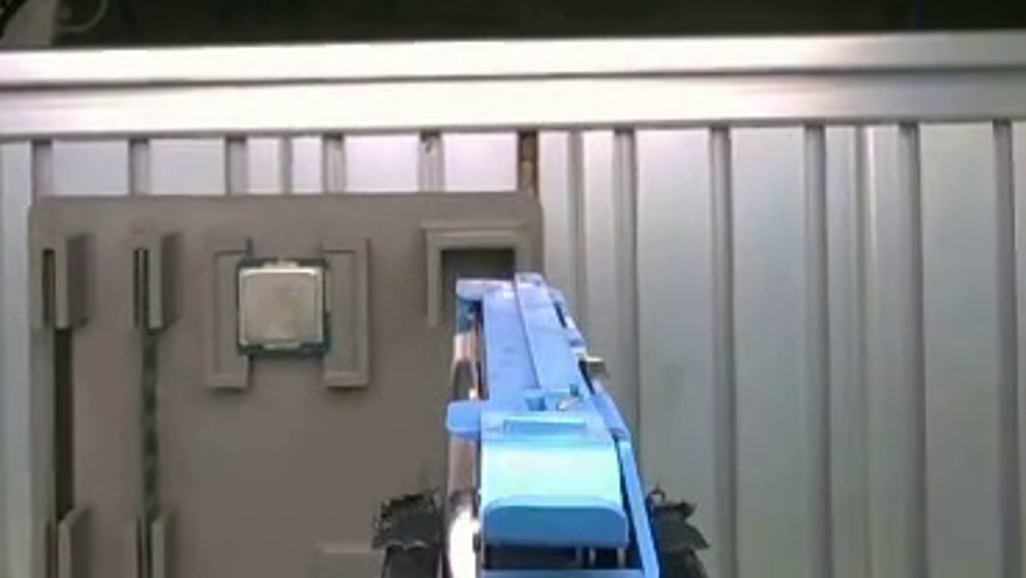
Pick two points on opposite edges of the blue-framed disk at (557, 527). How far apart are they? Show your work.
Physical span ≈ 2.6 cm
Edge pixels: (446, 527), (654, 527)
Span in pixels = 654 - 446 = 208 px
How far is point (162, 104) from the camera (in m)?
0.45
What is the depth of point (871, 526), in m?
0.45
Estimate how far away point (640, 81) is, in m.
0.45
